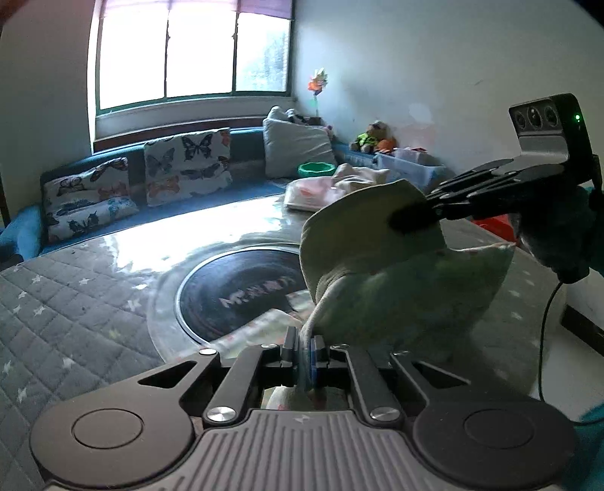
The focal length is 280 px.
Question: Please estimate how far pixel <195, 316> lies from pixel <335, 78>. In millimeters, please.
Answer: ~2627 millimeters

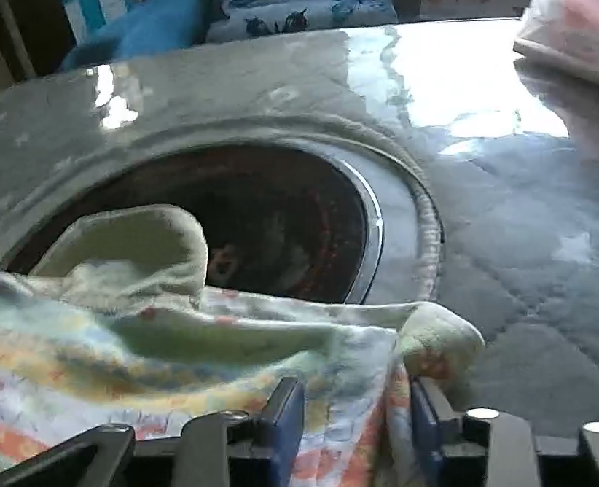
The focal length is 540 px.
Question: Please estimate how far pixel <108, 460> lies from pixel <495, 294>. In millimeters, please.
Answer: ~159 millimeters

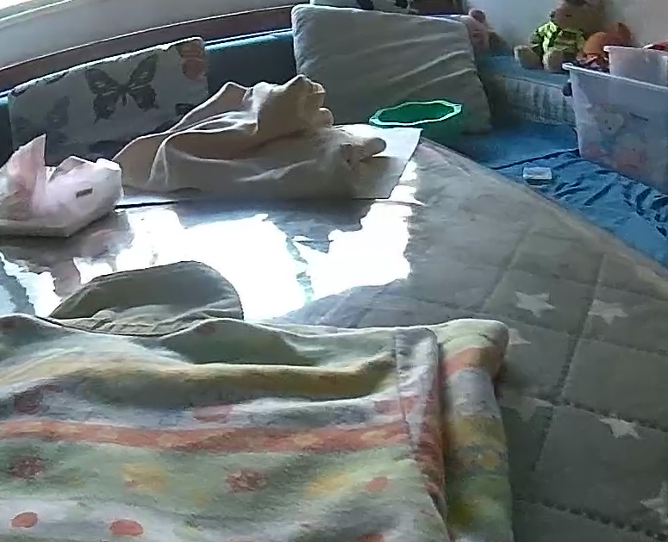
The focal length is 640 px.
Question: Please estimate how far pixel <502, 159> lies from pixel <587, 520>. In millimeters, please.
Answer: ~1491 millimeters

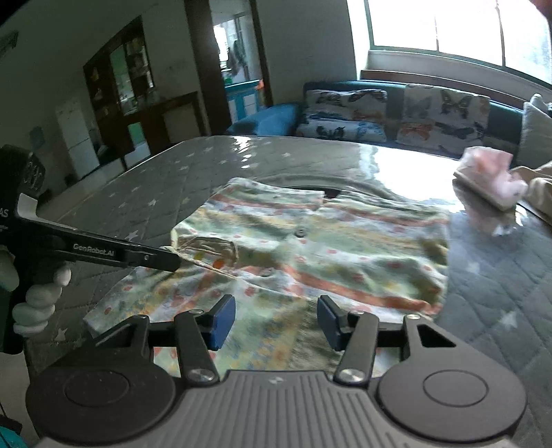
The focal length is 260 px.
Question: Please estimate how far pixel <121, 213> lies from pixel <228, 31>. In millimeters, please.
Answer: ~4261 millimeters

